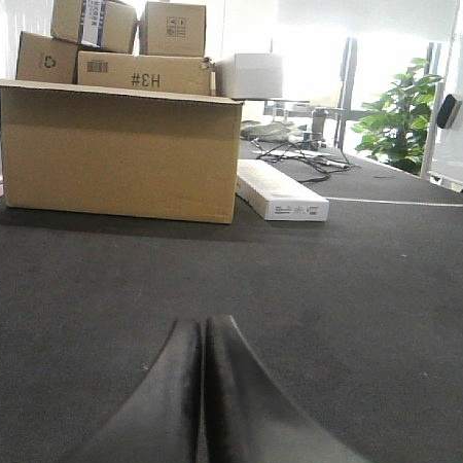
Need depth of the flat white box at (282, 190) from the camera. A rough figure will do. 45 inches
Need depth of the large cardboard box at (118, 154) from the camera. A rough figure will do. 38 inches
